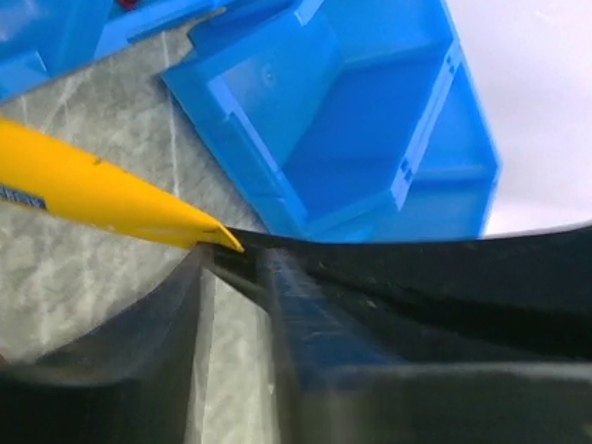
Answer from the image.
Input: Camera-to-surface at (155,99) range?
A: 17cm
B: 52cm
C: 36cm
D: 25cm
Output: C
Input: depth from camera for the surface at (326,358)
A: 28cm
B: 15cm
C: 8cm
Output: C
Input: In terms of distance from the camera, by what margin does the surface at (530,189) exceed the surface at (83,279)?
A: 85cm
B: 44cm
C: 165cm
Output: B
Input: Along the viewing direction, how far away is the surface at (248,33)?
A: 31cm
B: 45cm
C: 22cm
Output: A
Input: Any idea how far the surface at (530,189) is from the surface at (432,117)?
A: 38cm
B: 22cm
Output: A
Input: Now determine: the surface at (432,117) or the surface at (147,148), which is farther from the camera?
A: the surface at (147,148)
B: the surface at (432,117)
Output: B
